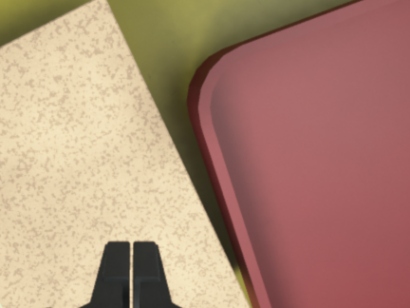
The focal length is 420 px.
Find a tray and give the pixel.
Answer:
(387, 179)

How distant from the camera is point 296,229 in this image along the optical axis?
0.302 meters

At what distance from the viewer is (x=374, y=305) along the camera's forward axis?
0.327 meters

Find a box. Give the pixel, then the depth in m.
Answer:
[63,173], 0.215 m

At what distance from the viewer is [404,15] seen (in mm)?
285

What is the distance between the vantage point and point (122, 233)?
228 millimetres

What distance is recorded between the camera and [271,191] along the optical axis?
29.2 centimetres

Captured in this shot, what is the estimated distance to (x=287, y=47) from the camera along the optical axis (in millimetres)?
274

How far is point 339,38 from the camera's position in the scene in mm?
280
